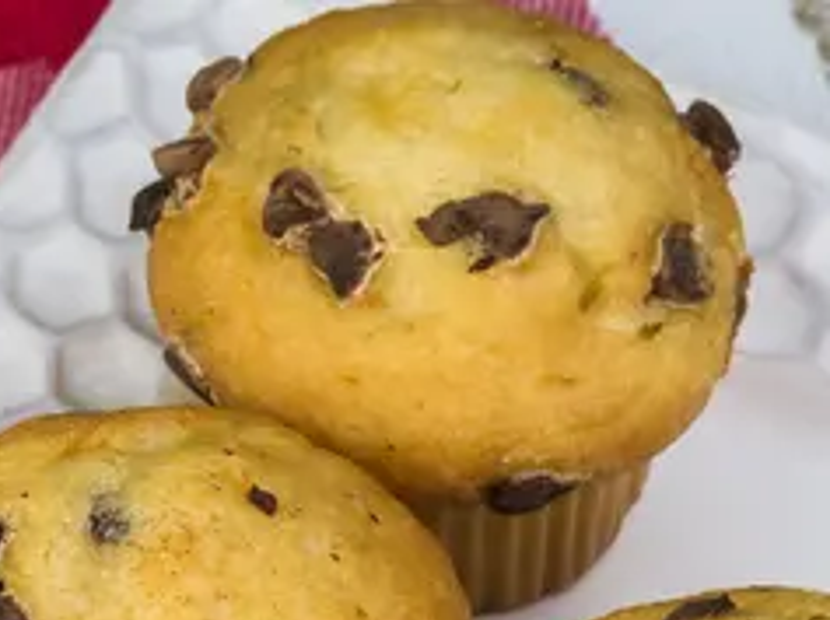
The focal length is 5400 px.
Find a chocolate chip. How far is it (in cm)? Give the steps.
Position in the image: (485, 225)
Opposite edges: (415, 225), (551, 211)
Size in the image = √((551 - 415)² + (225 - 211)²) = 137 px
True size ≈ 1.3 cm
Depth = focal length × true size / size in the image = 5400 × 1.3 / 137 = 51.2 cm
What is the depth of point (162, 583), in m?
0.47
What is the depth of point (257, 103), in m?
0.51
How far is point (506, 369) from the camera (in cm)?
49.9
